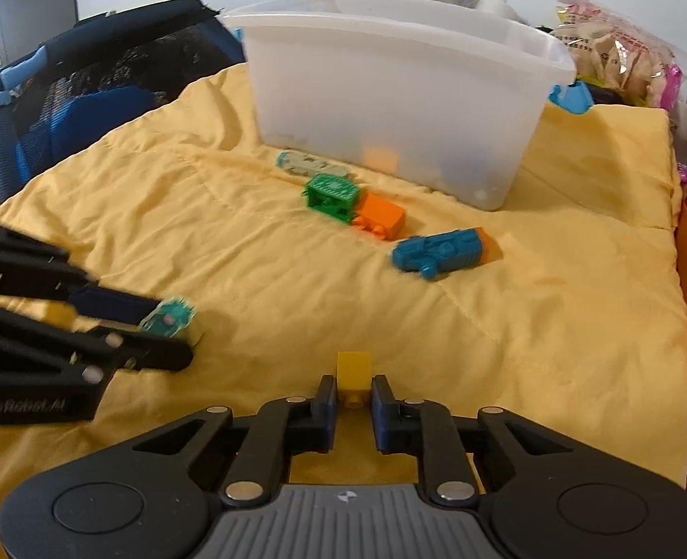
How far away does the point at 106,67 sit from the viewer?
76.8cm

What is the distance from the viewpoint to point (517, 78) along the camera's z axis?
18.1cm

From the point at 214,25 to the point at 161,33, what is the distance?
0.18 m

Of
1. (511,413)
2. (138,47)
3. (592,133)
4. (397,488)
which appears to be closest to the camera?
(397,488)

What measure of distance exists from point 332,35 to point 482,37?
0.18m

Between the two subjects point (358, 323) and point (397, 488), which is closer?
point (397, 488)

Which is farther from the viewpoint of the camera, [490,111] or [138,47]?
[138,47]

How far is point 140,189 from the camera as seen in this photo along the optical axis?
10.32 inches

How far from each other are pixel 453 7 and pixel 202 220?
0.32m

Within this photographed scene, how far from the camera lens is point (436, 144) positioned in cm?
25.1

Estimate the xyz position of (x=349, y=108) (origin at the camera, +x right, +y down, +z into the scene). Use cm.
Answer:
(0.4, -13.4, 26.0)

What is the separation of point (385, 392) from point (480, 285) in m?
0.12

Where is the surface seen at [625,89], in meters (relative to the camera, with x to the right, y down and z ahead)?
(0.400, -0.284, 0.343)

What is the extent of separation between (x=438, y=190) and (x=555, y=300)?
0.432ft

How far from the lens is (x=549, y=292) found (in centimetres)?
20.1

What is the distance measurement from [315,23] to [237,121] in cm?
18.2

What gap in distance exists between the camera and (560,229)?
0.834ft

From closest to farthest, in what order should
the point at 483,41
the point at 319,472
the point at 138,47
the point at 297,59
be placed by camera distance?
the point at 319,472
the point at 483,41
the point at 297,59
the point at 138,47

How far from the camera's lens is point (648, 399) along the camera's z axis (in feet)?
0.48

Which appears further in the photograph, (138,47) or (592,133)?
(138,47)

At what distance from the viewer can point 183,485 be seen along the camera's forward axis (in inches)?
2.05

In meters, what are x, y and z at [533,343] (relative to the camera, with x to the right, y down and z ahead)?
(0.105, 0.034, 0.177)

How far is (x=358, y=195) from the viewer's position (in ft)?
0.78
